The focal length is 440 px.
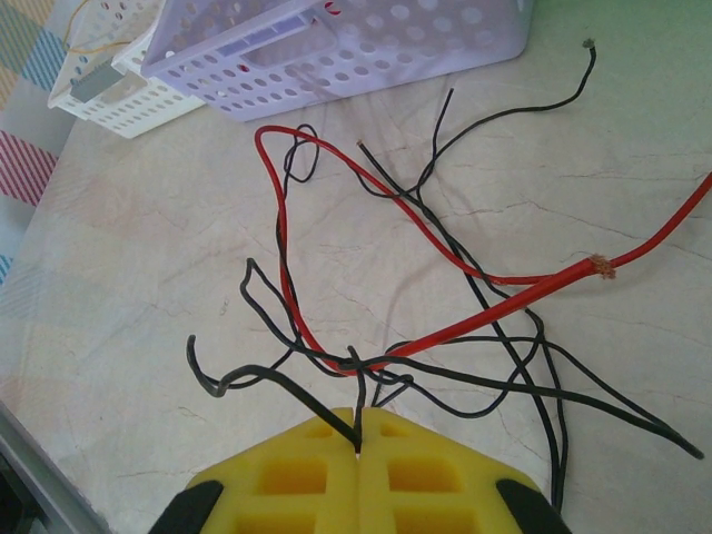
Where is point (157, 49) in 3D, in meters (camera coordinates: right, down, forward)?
(-0.139, -0.157, 0.311)

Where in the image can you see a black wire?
(284, 384)

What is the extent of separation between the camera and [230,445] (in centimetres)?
25.3

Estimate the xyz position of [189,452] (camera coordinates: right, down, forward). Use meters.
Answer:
(-0.101, 0.115, 0.272)

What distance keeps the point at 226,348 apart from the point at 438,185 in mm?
168

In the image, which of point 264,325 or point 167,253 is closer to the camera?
point 264,325

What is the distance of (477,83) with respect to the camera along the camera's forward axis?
9.13 inches

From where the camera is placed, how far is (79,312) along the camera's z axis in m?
0.43

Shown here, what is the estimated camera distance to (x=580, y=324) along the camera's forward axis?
0.546ft

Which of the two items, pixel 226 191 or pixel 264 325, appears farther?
pixel 226 191

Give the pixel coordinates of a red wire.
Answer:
[423,228]

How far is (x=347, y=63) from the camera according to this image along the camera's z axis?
0.816 feet

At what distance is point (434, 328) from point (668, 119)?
0.13m

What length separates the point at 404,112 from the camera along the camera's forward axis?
0.843 ft

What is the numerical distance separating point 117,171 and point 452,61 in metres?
0.41

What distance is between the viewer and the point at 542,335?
17.2 cm

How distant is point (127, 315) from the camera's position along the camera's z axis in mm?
374

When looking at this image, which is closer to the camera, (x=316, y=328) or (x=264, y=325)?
(x=316, y=328)

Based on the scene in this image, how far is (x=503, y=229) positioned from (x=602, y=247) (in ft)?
0.14
